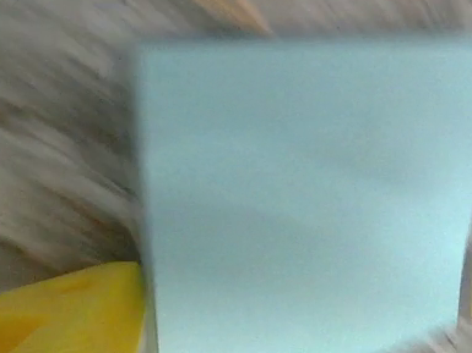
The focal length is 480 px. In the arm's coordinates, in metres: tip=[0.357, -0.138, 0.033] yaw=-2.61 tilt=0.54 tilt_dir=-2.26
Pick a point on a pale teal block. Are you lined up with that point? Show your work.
Pale teal block: pixel (308, 207)
Going straight down, the gripper lands at: (298, 278)
Offset right in the image ~ 0.002 m
Offset up in the image ~ 0.016 m
Image right, in the arm's axes = (cos(yaw), sin(yaw)) = (cos(-2.61), sin(-2.61)) = (-0.862, -0.507)
Image up, in the arm's axes = (-sin(yaw), cos(yaw)) = (0.507, -0.862)
Move = offset right * image right + offset up * image up = 0.002 * (-0.862, -0.507) + 0.016 * (0.507, -0.862) = (0.006, -0.015) m
Goal = tip + move = (0.357, -0.138) + (0.006, -0.015) = (0.363, -0.153) m
Distance to move = sqrt(0.006**2 + (-0.015)**2) = 0.016 m
Lined up (within 0.02 m)? 0.016 < 0.02, so yes
